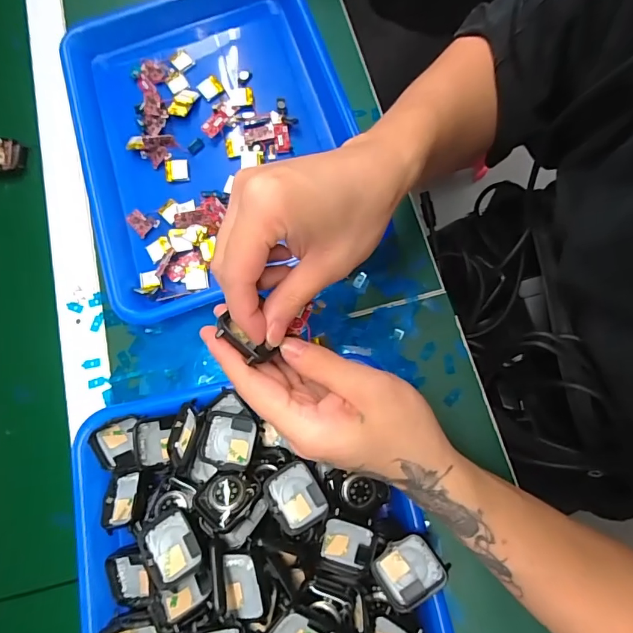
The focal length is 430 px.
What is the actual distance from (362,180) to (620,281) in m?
0.193

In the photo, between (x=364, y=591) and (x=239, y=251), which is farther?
(x=364, y=591)

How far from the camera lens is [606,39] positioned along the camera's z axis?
0.253m

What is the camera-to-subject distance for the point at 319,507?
0.299 metres

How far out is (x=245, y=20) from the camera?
465 mm

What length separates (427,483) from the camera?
0.774 ft

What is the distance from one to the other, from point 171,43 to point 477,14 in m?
0.318

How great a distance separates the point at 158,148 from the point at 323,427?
1.069ft

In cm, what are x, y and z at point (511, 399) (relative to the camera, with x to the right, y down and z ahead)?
(18.6, 7.9, 41.0)

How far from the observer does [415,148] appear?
250mm

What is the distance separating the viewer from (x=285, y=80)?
428mm

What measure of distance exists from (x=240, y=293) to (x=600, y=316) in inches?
10.23

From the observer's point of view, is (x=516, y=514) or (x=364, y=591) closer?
(x=516, y=514)

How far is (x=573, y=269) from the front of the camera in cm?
31.8

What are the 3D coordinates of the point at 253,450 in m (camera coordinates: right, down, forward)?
(-0.046, 0.098, 0.313)

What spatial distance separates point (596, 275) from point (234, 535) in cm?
31.1

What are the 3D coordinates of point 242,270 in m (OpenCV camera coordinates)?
(-0.037, -0.023, 0.212)

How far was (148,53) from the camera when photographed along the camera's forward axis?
46.9 centimetres

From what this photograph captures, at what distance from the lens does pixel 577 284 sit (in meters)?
0.319

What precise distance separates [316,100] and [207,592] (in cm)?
41.4

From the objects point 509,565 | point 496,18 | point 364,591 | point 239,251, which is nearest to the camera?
point 239,251

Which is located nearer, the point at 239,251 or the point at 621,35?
the point at 239,251

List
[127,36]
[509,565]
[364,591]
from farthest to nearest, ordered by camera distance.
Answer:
[127,36] → [364,591] → [509,565]
